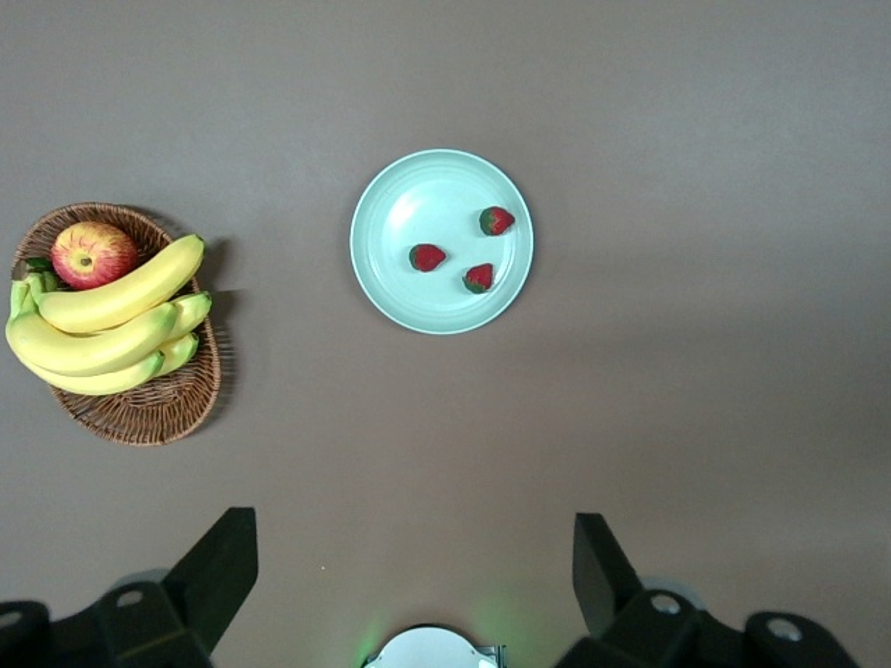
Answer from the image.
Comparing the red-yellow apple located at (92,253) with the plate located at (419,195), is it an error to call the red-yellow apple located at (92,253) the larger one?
yes

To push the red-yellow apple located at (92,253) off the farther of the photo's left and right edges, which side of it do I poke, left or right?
left

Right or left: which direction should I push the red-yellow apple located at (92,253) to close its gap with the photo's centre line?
right

